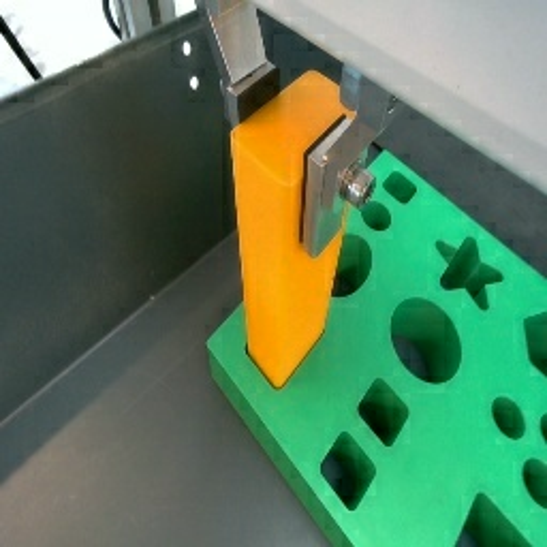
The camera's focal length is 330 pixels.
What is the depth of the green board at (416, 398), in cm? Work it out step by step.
True size ~ 23.2 cm
Edges: (312, 511), (535, 272)
Size in the image = sqrt((535 - 312)**2 + (511 - 272)**2) = 327 px
Distance = focal length * true size / size in the image = 330 * 23.2 / 327 = 23.4 cm
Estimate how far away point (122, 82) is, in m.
0.220
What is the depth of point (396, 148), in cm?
38.7
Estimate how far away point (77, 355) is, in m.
0.268
